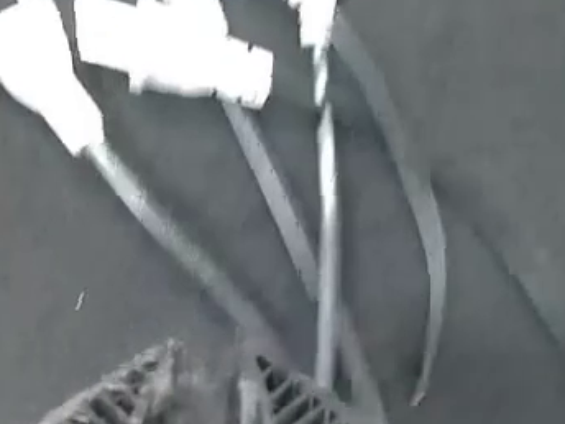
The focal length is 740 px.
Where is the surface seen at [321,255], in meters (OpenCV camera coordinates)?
(0.011, 0.012, 0.210)

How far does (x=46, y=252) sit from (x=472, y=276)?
120mm

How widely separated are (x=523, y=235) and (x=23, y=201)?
141 millimetres

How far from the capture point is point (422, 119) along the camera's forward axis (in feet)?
0.722

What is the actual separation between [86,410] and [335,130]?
0.131m

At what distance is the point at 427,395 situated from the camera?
0.687 ft

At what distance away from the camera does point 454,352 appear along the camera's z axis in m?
0.212

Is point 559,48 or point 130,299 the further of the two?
point 559,48

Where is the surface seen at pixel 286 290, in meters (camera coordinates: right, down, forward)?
(0.001, 0.022, 0.208)

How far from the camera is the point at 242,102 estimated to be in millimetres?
213

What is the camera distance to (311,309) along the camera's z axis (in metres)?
0.208

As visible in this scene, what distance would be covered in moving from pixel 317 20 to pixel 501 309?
9.8cm

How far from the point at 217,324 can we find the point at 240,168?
0.146ft

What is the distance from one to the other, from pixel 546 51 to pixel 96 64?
13.0 cm

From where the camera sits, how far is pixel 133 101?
0.688 feet

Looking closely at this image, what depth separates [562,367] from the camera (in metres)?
0.215

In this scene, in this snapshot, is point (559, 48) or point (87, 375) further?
point (559, 48)

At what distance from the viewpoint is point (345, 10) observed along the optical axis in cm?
22.1

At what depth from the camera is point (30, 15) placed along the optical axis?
207mm

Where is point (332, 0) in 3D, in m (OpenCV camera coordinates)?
(0.014, -0.060, 0.219)
